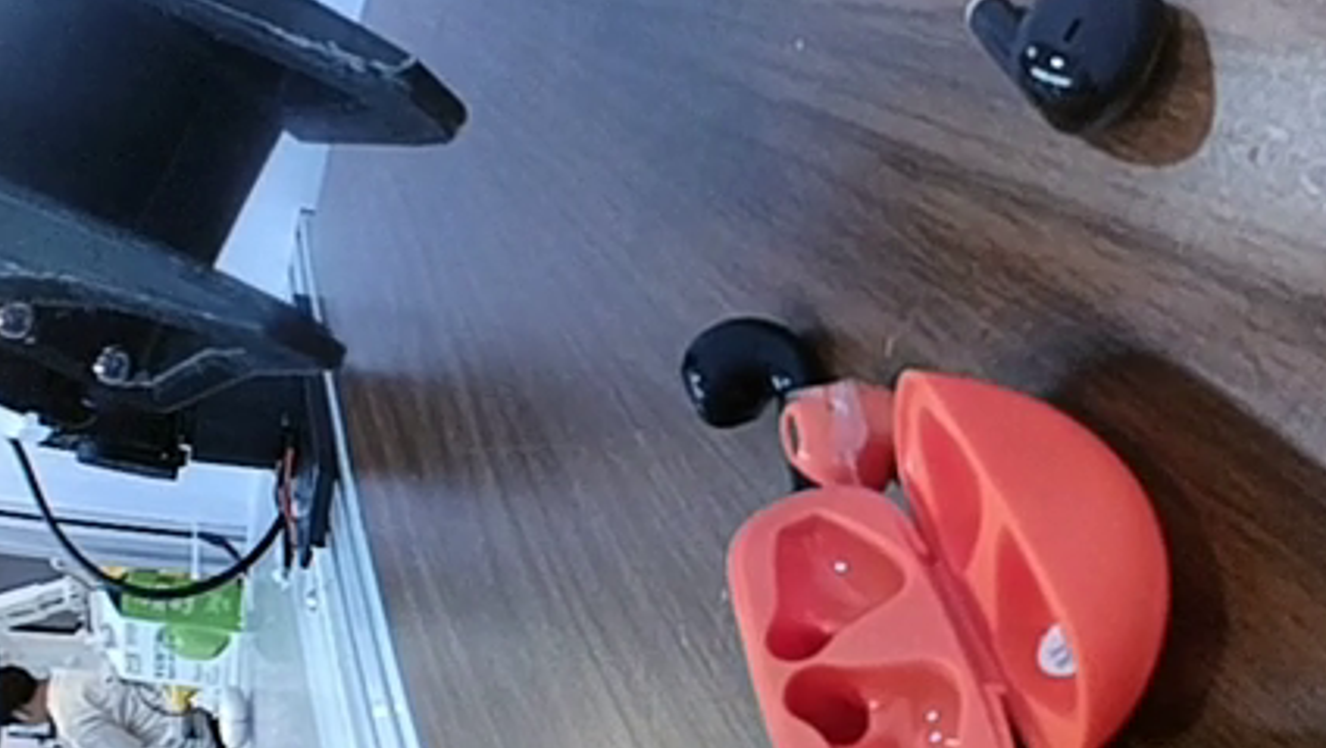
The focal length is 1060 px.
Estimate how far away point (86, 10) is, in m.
0.144
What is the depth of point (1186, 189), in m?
0.103
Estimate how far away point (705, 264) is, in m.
0.186
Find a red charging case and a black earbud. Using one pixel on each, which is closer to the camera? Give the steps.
Red charging case: at (964, 627), depth ≈ 9.6 cm
Black earbud: at (749, 361), depth ≈ 15.3 cm
Comparison: 9.6 < 15.3
Closer to the camera: red charging case
